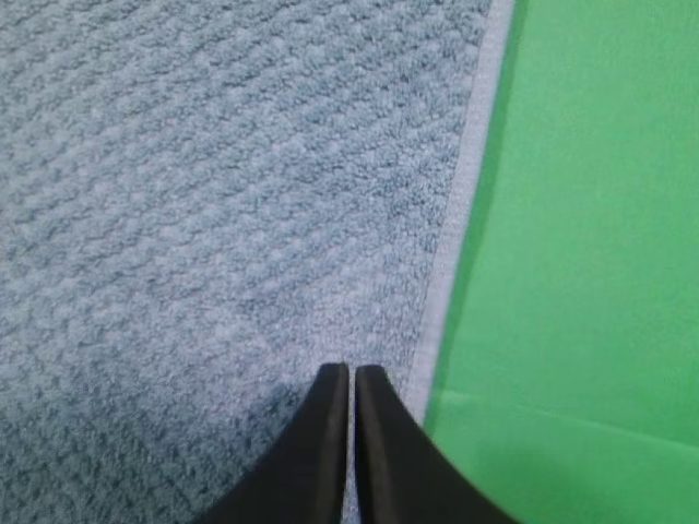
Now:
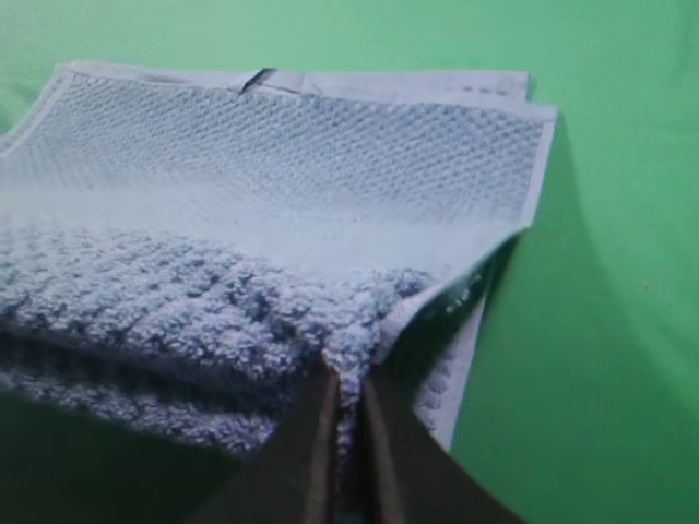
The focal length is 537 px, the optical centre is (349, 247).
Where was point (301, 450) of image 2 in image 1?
on the gripper
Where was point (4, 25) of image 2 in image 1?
out of view
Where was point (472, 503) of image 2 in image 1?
on the gripper
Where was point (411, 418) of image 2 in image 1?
on the gripper
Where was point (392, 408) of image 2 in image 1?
on the gripper
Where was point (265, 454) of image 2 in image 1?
on the gripper
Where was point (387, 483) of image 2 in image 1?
on the gripper
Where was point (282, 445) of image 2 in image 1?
on the gripper
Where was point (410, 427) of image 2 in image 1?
on the gripper
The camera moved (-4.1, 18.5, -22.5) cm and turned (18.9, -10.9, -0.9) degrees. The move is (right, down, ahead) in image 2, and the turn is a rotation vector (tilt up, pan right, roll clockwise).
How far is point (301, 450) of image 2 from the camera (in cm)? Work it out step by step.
In image 1: it moves with the camera, so can't triangulate
Depth by eye: about 8.1 cm
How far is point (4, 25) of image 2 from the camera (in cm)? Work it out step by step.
In image 1: out of view, so can't triangulate
Depth by eye: about 50.7 cm
